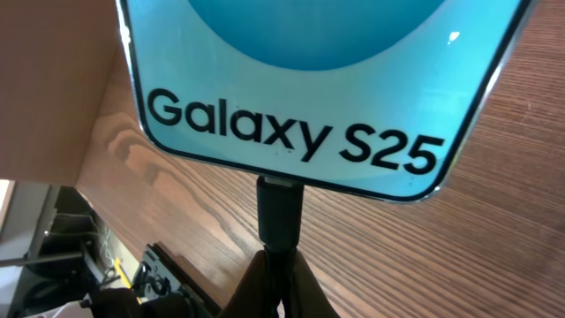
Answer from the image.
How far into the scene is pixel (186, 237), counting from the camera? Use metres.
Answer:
0.476 metres.
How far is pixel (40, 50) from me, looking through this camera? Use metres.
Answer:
0.584 metres.
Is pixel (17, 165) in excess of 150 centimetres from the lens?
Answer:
No.
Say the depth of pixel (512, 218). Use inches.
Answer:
9.6 inches.
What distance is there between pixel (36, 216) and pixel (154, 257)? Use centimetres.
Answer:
241.7 centimetres.
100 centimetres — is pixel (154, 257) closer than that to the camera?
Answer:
Yes.
